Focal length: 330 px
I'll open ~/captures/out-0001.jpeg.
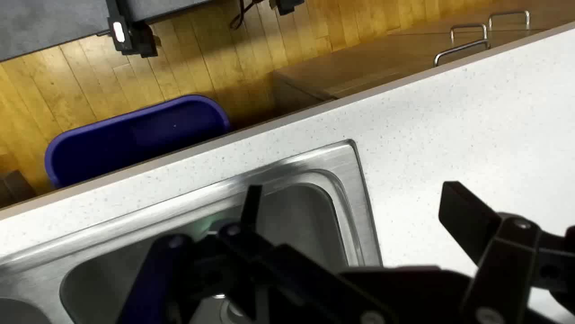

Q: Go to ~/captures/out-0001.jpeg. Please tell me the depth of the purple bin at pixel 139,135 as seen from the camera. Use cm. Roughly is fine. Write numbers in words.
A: one hundred three centimetres
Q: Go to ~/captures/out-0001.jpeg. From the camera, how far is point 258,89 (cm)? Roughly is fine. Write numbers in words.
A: one hundred twenty-one centimetres
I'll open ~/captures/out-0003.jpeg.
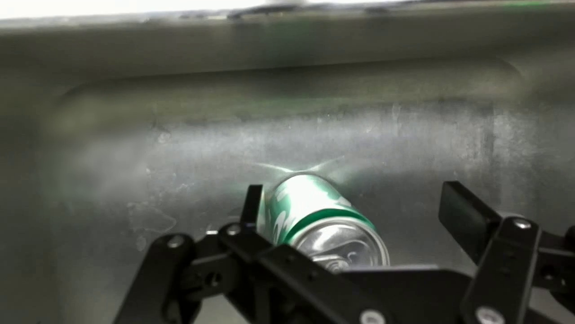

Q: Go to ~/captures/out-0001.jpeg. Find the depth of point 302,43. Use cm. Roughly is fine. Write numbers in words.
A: one hundred twenty centimetres
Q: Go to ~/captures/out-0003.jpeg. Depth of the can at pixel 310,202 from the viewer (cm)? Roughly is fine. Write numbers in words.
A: eighteen centimetres
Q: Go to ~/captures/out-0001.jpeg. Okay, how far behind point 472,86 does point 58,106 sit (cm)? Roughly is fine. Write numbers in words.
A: sixty-four centimetres
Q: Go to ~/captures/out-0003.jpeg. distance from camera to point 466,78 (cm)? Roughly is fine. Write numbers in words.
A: twenty-five centimetres
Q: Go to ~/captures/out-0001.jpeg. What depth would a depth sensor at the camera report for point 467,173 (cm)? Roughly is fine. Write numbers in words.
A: forty-eight centimetres
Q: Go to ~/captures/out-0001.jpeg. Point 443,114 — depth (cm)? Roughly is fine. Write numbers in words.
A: forty-four centimetres
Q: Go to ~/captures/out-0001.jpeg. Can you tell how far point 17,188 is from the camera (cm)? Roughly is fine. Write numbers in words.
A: one hundred nine centimetres
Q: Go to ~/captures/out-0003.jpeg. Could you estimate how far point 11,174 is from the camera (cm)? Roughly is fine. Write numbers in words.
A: twenty centimetres
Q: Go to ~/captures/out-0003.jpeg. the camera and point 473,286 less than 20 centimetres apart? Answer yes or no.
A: yes
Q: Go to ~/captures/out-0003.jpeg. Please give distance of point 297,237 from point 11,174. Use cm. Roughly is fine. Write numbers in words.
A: eighteen centimetres
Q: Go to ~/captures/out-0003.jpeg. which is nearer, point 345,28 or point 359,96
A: point 345,28
